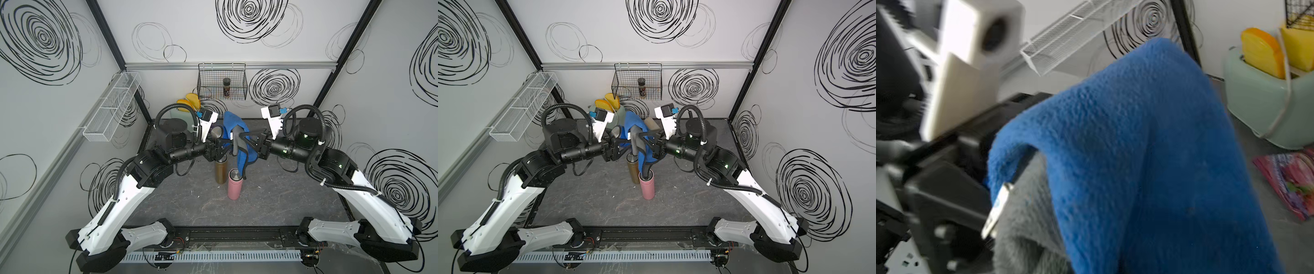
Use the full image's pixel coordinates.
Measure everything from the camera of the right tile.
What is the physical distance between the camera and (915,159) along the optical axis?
0.149 metres

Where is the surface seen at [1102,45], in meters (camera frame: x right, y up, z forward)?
(0.020, 0.246, 0.758)

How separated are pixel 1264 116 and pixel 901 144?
0.641 metres

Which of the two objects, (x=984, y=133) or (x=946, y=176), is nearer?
(x=946, y=176)

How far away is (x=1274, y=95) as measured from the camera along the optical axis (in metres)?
0.535

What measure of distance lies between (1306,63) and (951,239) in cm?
64.0

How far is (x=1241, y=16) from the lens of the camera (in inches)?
26.38

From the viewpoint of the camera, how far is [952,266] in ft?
0.473

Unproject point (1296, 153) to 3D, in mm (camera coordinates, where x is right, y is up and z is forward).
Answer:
(401, -26, 552)

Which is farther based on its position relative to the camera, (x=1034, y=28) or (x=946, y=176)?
(x=1034, y=28)

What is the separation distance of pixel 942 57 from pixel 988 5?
35mm

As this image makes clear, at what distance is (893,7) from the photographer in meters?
0.142

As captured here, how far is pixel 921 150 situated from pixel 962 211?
2.07 inches

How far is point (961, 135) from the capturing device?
0.159 metres

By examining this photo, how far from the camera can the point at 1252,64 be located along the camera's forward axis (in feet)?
1.935

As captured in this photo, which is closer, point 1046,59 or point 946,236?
point 946,236

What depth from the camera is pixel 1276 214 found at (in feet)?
1.794

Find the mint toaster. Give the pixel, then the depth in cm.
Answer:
[1284,105], 52.2 cm
